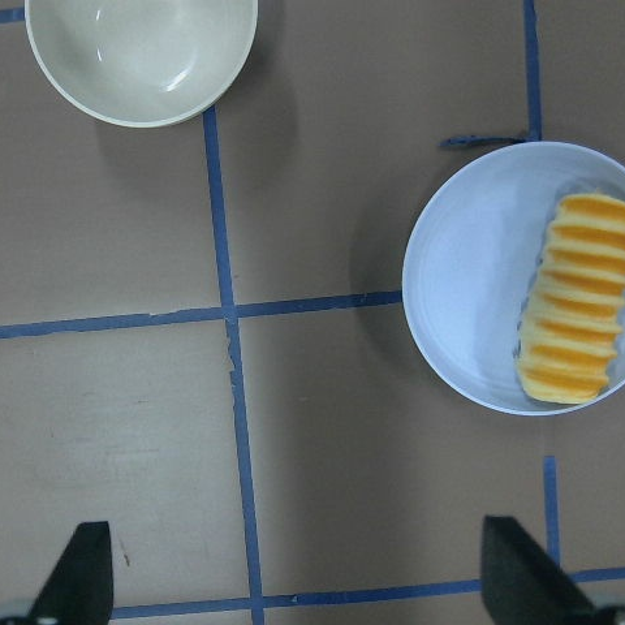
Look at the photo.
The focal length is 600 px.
Before I go further, how long is the bread, in centimeters? Number only. 15.4
From where this photo was taken, how far away is the bread, in centimeters? Number only. 43.5
